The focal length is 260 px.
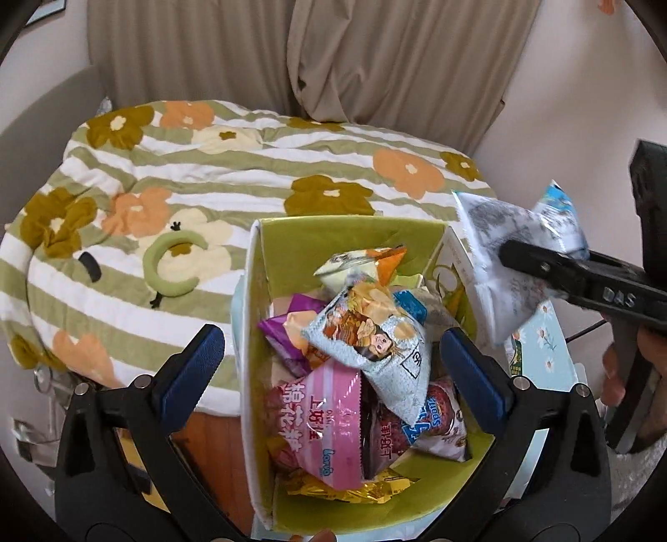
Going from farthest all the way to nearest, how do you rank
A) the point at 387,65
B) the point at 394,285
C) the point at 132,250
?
1. the point at 387,65
2. the point at 132,250
3. the point at 394,285

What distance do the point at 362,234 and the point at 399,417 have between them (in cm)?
21.2

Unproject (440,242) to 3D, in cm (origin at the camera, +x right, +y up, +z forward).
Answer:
(14.8, 1.8, 33.1)

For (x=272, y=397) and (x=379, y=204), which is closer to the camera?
(x=272, y=397)

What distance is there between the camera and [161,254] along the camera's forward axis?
0.54 metres

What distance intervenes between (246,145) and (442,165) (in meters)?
0.84

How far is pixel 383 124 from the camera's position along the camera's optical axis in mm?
1228

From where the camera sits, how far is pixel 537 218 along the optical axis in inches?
5.00

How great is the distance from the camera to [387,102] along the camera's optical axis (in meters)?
1.13

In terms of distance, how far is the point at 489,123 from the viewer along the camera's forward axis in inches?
43.41

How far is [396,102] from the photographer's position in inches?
43.97

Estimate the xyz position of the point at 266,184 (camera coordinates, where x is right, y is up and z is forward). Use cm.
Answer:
(-20.3, 21.8, 74.9)

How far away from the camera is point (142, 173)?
2.184ft

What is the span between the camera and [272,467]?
176 millimetres

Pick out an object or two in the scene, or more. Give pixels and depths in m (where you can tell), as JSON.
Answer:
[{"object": "purple packet", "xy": [288, 334], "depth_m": 0.245}, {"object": "pink packet", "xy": [325, 421], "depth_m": 0.168}, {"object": "green snack box", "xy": [354, 234], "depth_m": 0.311}, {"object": "bed quilt", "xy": [209, 167], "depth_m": 0.719}, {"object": "gold foil wrapper", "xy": [376, 492]}, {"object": "orange-and-cream bag", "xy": [363, 267], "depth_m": 0.262}]

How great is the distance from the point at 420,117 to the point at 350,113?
1.357 feet

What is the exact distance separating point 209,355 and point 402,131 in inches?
57.82

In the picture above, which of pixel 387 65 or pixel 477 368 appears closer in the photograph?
pixel 477 368
